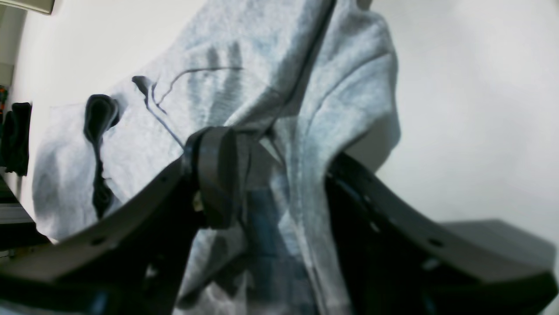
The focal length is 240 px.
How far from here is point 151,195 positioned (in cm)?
7.2

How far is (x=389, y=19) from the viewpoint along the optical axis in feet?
0.290

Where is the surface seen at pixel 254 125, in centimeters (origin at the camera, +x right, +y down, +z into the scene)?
(-1.1, -1.4, 10.4)

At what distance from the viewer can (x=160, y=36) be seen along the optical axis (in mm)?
181

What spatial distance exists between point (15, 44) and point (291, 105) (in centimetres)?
75.3

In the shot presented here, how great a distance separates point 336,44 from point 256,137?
4.8 cm

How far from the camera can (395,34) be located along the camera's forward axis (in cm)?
8.8

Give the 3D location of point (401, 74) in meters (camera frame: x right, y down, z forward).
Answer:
(0.043, -0.030, 0.085)

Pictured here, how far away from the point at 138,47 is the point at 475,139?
237 mm

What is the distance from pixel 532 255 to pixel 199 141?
106 millimetres

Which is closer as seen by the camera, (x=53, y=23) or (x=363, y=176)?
(x=363, y=176)

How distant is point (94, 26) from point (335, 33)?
0.295m

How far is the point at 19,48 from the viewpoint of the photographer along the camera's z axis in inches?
19.77

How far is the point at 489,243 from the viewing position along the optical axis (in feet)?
0.237

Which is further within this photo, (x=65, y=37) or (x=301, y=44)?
(x=65, y=37)

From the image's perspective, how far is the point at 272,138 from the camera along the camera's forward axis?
0.342 feet

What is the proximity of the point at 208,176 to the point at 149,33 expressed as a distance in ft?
0.574

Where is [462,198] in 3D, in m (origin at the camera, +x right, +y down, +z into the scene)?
(0.058, 0.013, 0.076)

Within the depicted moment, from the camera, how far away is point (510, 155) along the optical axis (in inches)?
2.73

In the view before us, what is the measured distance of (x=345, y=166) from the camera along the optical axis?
81 mm

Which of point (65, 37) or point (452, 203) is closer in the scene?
point (452, 203)
